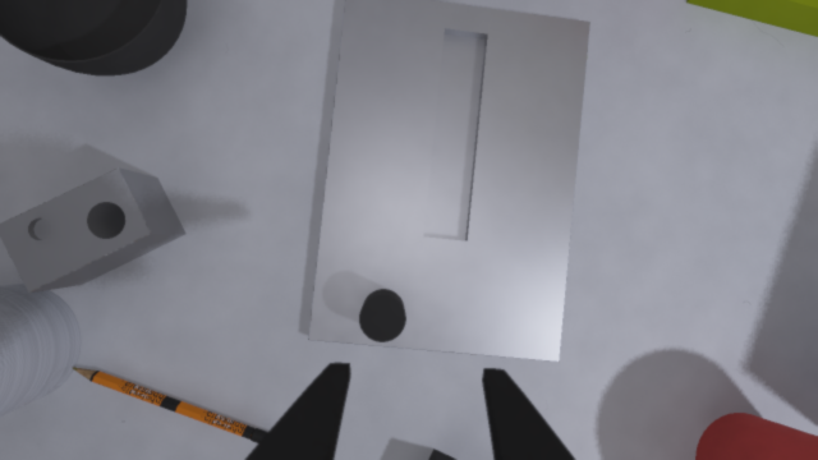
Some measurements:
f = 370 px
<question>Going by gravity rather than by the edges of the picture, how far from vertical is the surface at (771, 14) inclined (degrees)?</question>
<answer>0</answer>
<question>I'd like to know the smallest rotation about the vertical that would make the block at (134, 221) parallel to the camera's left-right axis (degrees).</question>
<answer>27</answer>
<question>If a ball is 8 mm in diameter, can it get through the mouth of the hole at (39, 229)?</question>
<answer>yes</answer>
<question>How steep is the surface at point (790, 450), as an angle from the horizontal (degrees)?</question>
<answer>81</answer>
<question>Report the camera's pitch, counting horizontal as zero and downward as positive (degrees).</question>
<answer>87</answer>
